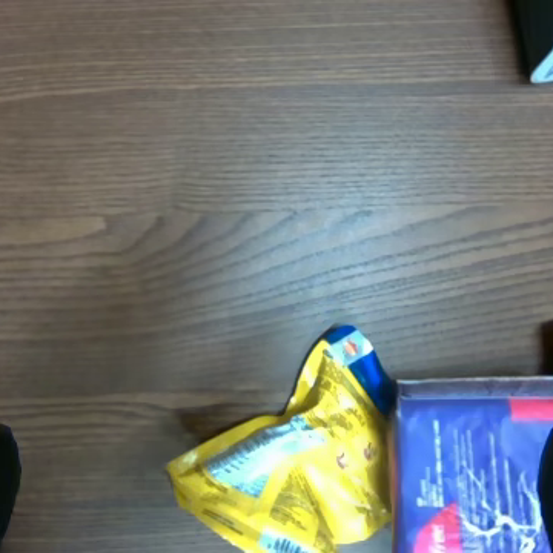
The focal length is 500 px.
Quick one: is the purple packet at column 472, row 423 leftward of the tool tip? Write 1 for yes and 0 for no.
0
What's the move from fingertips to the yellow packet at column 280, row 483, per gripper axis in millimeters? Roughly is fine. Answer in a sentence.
The hand-frame displacement from the fingertips to the yellow packet at column 280, row 483 is 7 mm right, 188 mm down and 159 mm forward.
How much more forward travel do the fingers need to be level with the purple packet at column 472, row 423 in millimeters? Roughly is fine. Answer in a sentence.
Along where the gripper points, the separation between its tips and the purple packet at column 472, row 423 is 151 mm.
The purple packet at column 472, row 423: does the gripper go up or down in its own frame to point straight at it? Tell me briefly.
Go down.
